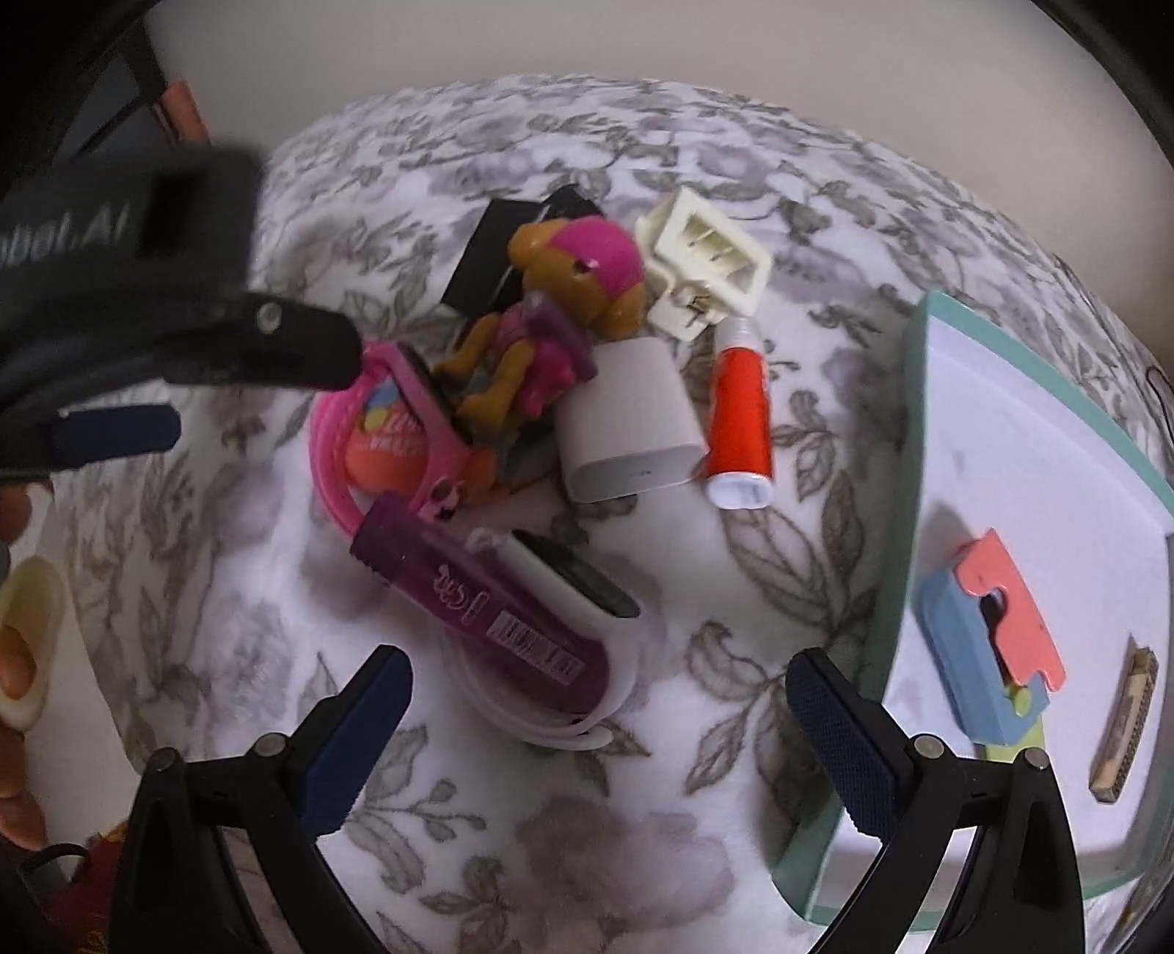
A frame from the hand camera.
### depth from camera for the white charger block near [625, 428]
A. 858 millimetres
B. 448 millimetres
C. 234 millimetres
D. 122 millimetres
D.

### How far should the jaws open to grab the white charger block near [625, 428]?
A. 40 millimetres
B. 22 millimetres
A.

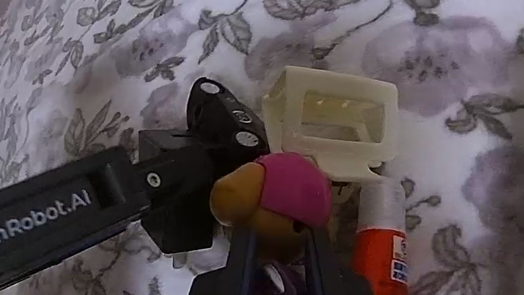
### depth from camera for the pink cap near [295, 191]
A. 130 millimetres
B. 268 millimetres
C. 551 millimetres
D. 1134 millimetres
A.

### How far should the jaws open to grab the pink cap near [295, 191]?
23 millimetres.

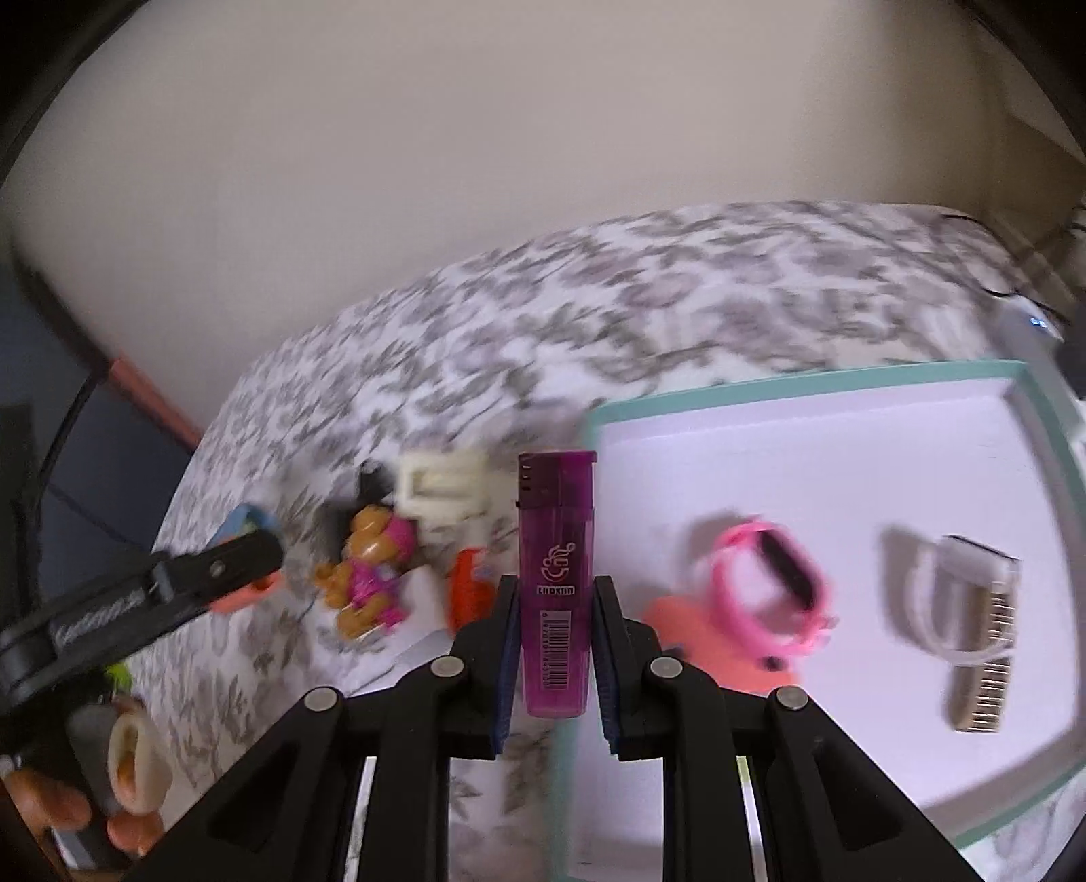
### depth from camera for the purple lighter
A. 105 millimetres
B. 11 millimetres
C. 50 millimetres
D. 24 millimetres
A.

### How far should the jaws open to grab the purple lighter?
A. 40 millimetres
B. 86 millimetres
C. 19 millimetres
C.

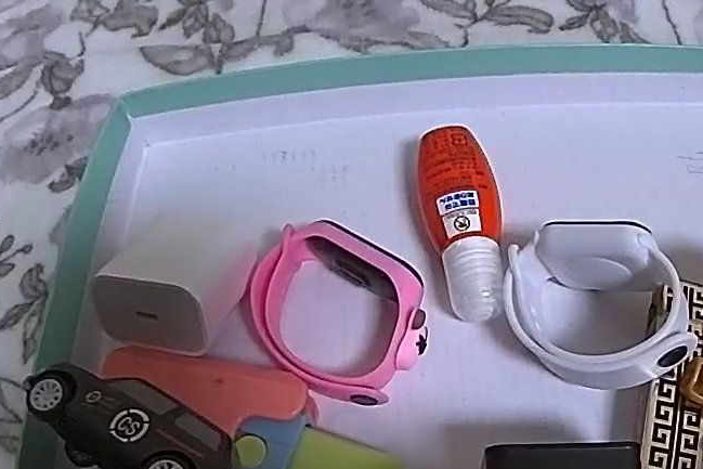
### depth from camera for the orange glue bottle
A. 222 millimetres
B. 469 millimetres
A.

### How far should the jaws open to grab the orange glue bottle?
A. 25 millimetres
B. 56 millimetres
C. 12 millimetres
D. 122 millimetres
A.

